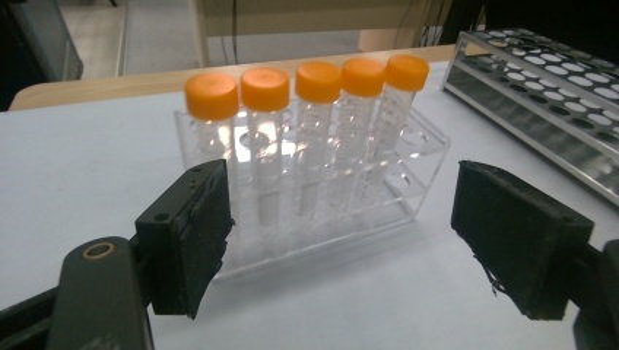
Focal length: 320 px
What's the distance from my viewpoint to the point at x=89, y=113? 31.0 centimetres
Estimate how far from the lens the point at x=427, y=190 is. 21.8 centimetres
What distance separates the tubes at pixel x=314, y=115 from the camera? 14.9 centimetres
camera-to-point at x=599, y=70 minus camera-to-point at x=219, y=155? 15.7 centimetres
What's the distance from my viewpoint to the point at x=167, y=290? 6.7 centimetres
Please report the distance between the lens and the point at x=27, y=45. 102.8 centimetres
